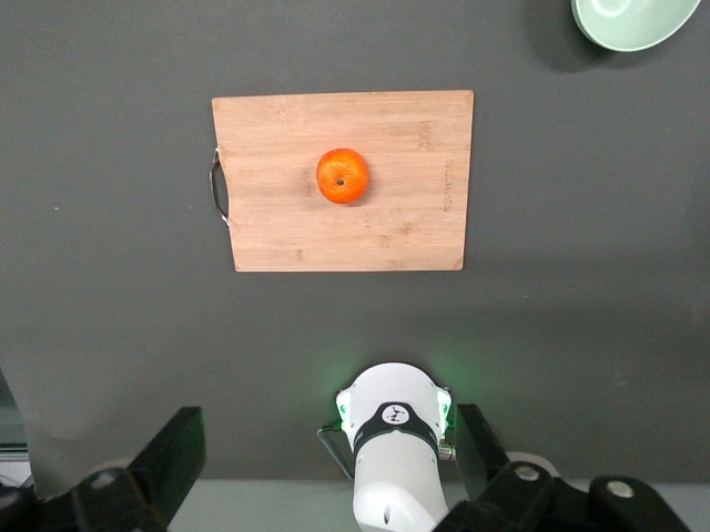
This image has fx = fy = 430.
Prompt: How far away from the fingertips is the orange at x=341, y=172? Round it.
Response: 40 cm

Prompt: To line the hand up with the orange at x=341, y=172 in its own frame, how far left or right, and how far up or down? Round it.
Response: 1 cm to the left and 15 cm up

